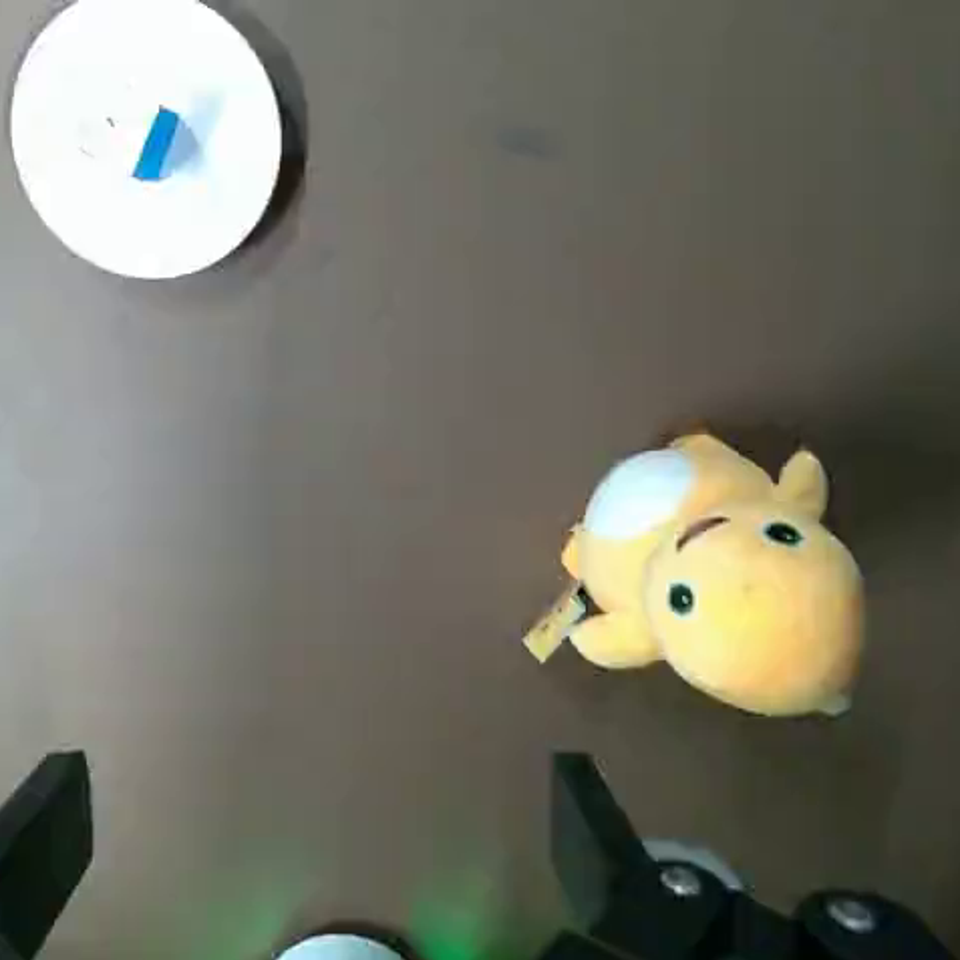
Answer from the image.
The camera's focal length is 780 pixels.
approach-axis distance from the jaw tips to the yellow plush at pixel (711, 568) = 25 centimetres.
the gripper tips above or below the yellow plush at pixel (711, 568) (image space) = Below.
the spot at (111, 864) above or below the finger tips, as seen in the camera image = Below.
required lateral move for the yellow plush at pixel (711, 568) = Right.
